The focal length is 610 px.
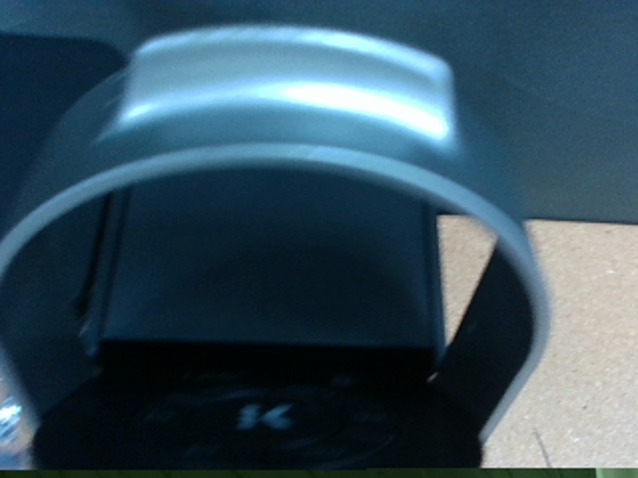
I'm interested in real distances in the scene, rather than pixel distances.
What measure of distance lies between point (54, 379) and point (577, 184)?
0.46m

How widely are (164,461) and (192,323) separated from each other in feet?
0.24

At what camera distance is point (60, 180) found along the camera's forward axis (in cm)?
9.9

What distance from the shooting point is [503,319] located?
0.15m

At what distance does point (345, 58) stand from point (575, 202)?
19.67 inches

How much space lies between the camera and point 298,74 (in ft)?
0.31

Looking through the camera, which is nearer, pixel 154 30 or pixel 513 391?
pixel 513 391

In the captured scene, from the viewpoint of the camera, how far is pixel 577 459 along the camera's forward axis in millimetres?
494

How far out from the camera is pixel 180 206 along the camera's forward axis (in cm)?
21.8

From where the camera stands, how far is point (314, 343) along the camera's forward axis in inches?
7.91

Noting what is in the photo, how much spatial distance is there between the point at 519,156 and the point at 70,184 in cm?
43.4

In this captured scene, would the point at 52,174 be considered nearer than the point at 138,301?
Yes

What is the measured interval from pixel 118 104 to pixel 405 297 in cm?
13.3

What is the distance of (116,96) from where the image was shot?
0.335 ft

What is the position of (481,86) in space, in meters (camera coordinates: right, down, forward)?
(0.105, -0.105, 0.423)

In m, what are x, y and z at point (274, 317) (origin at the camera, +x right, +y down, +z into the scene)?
(-0.018, 0.026, 0.203)

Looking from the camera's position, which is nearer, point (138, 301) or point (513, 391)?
point (513, 391)

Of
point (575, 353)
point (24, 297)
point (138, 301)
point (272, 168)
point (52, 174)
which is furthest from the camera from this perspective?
point (575, 353)

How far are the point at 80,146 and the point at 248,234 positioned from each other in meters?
0.12

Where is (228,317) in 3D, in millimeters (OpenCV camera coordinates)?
(-33, 26, 202)

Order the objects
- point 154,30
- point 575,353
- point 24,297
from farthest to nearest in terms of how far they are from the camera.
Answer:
point 575,353 > point 154,30 > point 24,297

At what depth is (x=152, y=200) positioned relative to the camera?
218 millimetres

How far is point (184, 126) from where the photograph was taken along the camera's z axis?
9.4cm
